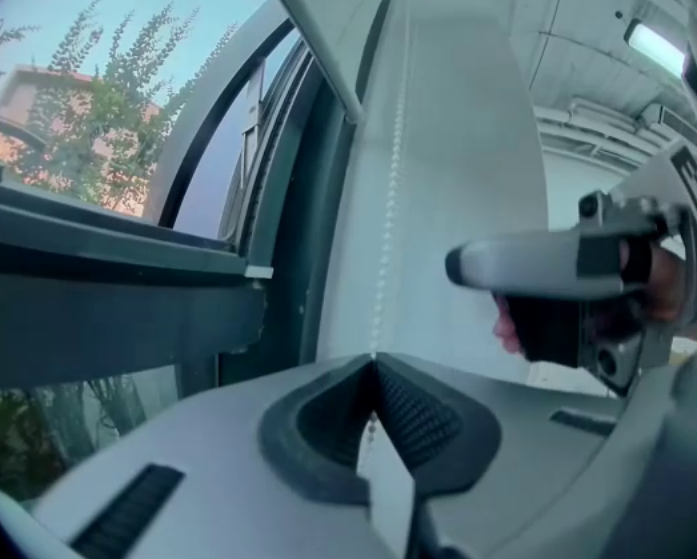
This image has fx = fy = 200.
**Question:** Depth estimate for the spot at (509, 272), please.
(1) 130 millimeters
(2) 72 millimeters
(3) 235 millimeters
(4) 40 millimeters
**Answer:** 2

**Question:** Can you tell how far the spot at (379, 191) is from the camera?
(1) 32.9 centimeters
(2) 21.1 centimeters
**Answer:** 2

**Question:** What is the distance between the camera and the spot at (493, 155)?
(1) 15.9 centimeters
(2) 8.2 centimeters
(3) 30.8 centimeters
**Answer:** 1

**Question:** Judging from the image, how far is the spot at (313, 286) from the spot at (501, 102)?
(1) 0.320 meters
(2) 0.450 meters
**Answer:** 1

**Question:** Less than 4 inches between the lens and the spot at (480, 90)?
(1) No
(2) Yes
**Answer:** 1

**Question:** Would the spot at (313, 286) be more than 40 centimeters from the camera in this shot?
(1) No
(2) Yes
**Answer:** 1

